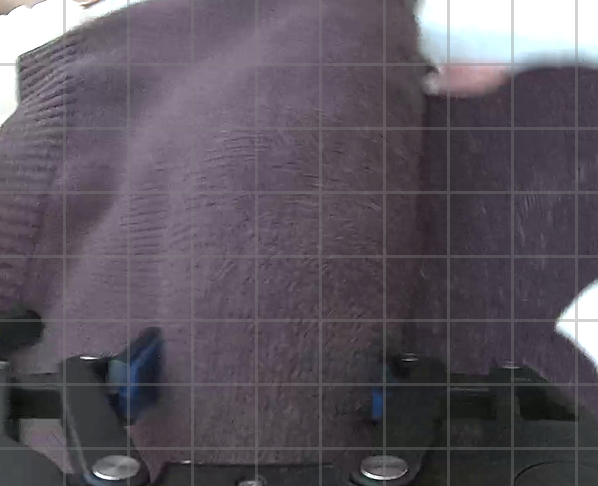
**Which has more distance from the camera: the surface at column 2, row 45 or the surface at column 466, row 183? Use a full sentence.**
Comparing how far the surface at column 466, row 183 and the surface at column 2, row 45 are from the camera, the farther is the surface at column 2, row 45.

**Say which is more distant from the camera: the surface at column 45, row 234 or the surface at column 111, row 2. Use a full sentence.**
Given the surface at column 45, row 234 and the surface at column 111, row 2, the farther one from the lens is the surface at column 111, row 2.

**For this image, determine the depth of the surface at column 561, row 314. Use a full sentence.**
The surface at column 561, row 314 has a depth from the camera of 15 cm.

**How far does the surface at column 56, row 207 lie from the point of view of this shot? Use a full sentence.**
Measured from the camera, the surface at column 56, row 207 is 21 cm away.

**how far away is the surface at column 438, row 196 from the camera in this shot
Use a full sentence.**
The camera is separated from the surface at column 438, row 196 by 19 cm.

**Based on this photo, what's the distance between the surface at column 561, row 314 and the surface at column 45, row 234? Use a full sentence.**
The surface at column 45, row 234 lies at a distance from the surface at column 561, row 314 of about 23 cm.

